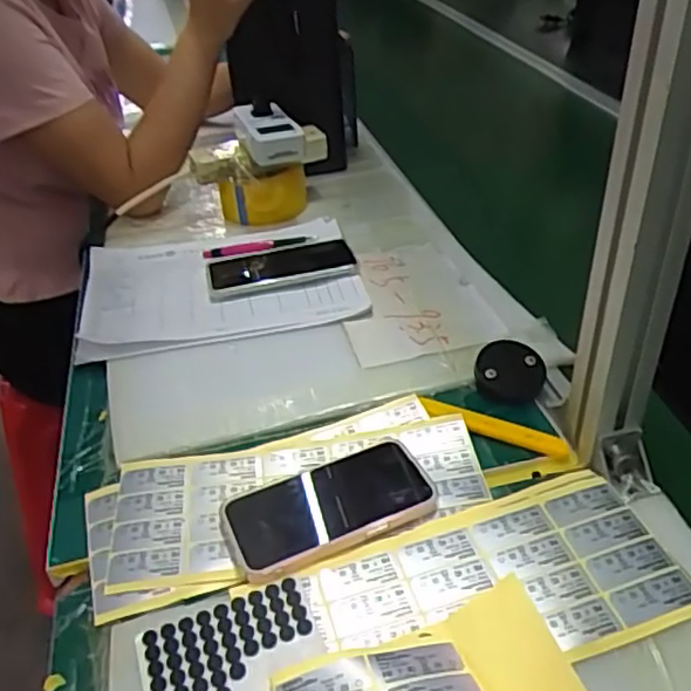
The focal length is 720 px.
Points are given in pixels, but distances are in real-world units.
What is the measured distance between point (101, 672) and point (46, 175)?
2.283 feet

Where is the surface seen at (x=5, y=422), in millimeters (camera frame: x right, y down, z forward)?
(-562, 127, 1188)

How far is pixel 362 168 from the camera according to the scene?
105.0cm

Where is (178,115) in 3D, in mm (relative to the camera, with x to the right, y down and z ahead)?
(-252, -347, 1085)

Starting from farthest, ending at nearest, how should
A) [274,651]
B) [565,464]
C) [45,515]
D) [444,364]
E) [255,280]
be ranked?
1. [45,515]
2. [255,280]
3. [444,364]
4. [565,464]
5. [274,651]

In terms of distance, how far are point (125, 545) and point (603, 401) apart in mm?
364

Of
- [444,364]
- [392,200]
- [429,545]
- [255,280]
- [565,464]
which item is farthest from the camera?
[392,200]

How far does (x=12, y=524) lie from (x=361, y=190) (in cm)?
87.1

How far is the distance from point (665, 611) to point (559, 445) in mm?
150

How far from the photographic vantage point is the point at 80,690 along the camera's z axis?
441 millimetres

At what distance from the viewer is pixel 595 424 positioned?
536 mm

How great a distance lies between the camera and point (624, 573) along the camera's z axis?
18.23 inches

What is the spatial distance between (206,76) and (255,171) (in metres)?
0.230

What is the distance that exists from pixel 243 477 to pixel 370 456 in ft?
0.331

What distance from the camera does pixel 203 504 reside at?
54.5 cm

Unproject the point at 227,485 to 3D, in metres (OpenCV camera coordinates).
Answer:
(-0.091, 0.108, 0.556)

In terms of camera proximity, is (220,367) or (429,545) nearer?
(429,545)

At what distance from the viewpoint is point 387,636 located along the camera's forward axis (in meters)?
0.444

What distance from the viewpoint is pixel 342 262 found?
789 mm

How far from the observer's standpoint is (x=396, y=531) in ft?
1.673

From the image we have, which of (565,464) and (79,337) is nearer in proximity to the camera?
(565,464)

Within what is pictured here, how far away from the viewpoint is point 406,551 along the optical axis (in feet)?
1.611
